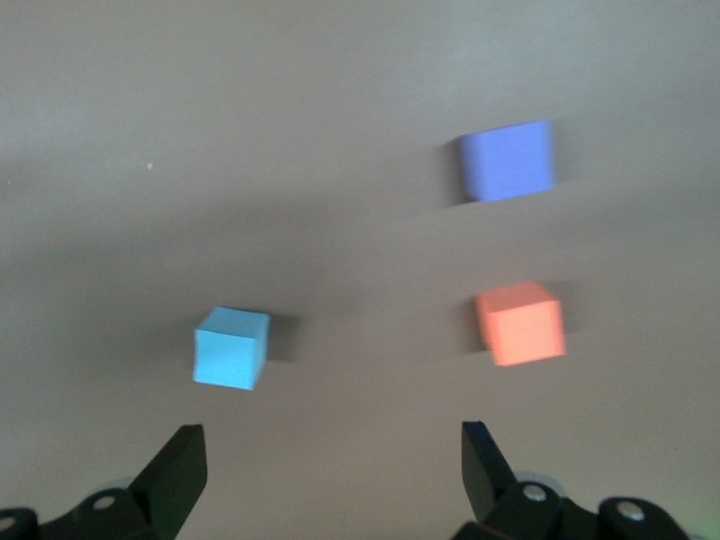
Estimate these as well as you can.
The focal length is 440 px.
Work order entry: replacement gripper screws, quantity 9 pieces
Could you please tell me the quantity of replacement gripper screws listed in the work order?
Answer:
9 pieces
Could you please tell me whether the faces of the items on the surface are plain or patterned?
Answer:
Plain, solid colours
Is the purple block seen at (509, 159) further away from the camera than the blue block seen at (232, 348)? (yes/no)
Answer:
No.
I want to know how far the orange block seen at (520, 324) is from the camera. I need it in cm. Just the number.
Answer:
42.4
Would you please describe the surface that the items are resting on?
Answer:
A plain grey surface
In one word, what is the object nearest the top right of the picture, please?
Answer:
Block
